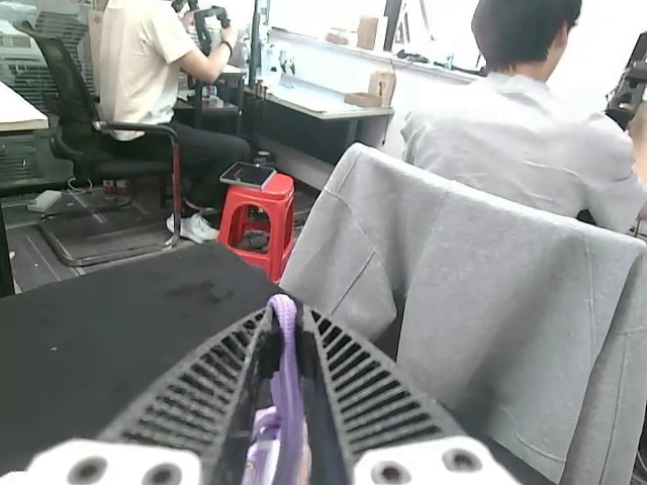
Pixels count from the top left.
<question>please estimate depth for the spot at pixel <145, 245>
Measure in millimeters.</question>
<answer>Roughly 2207 millimeters from the viewpoint.</answer>
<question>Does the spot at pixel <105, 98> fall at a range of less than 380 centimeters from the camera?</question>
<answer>Yes</answer>
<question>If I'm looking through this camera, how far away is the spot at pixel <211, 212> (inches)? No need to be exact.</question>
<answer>It's about 95 inches away.</answer>
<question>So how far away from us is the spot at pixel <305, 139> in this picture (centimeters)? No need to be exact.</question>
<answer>289 centimeters from the camera.</answer>
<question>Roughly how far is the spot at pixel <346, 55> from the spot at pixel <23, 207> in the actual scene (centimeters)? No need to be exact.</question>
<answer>Around 205 centimeters.</answer>
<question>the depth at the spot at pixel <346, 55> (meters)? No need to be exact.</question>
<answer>Its depth is about 2.90 meters.</answer>
